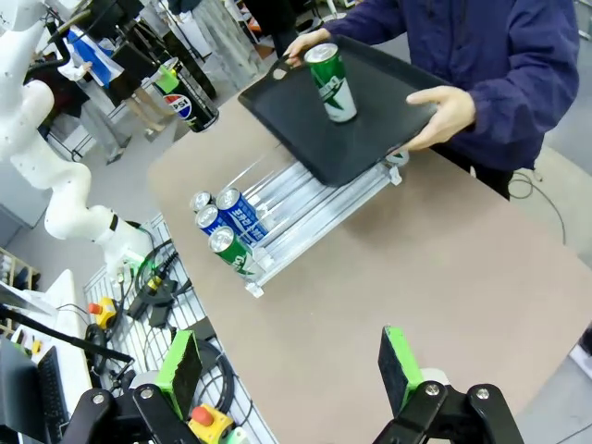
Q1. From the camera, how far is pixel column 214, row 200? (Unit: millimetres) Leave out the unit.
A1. 683

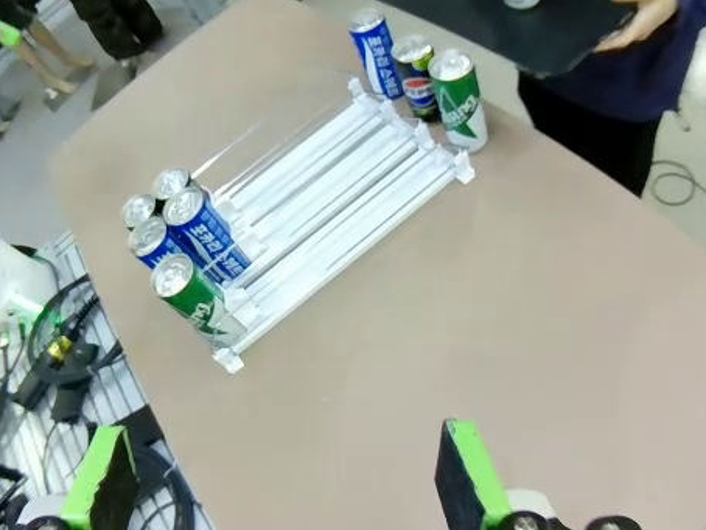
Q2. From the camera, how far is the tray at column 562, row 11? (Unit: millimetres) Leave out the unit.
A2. 580

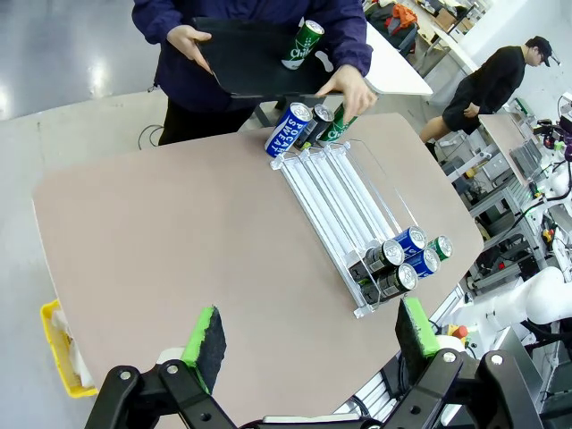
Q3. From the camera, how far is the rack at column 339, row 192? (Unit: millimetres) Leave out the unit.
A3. 758

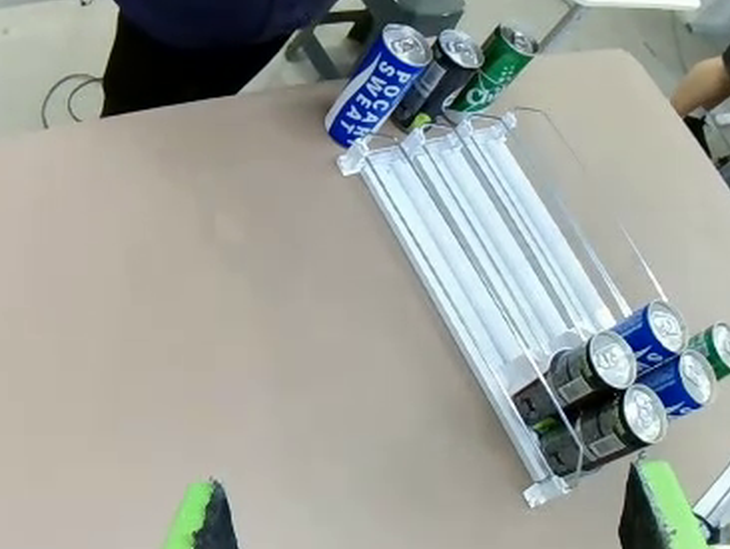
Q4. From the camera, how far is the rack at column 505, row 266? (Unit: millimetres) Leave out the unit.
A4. 739

